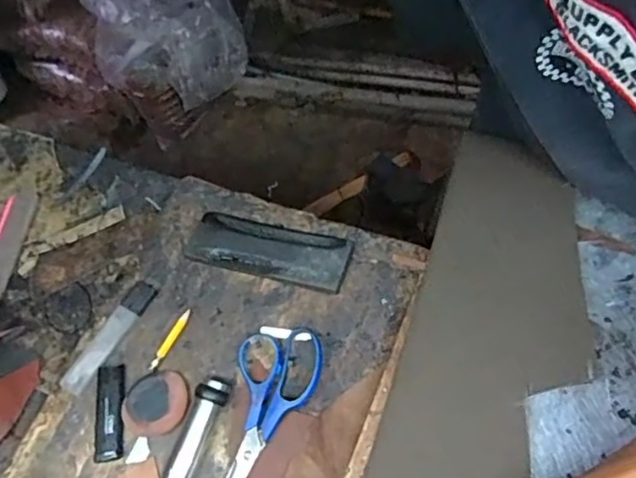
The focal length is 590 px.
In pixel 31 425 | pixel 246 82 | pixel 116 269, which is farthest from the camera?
pixel 246 82

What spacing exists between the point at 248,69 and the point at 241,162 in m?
0.256

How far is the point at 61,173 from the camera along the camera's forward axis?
0.653 m

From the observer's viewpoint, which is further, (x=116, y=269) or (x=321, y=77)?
(x=321, y=77)

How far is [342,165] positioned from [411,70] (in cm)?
33.1

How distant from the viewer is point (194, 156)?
1699 millimetres

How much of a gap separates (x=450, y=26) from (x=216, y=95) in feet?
2.185

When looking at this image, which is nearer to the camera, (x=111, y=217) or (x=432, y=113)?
(x=111, y=217)

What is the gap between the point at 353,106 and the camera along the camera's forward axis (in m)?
1.703

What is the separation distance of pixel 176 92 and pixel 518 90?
1326 mm

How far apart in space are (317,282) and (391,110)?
4.112 feet

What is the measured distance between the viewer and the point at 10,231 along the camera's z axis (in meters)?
0.623

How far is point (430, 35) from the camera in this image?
163.6 centimetres

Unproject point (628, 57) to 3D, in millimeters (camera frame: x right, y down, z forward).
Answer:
(129, -75, 239)

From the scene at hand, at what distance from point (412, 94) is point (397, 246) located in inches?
48.04

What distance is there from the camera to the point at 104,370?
1.714 feet

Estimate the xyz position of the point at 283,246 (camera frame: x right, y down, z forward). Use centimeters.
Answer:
(-3.1, 0.7, 54.7)

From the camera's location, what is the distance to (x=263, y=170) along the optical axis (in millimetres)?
1707

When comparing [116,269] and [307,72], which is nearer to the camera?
[116,269]

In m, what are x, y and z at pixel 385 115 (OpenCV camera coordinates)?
(0.195, -0.356, 1.695)

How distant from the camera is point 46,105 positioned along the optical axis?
173.2 centimetres

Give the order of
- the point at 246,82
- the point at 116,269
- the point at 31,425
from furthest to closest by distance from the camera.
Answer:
the point at 246,82 > the point at 116,269 > the point at 31,425

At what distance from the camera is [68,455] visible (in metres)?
0.497
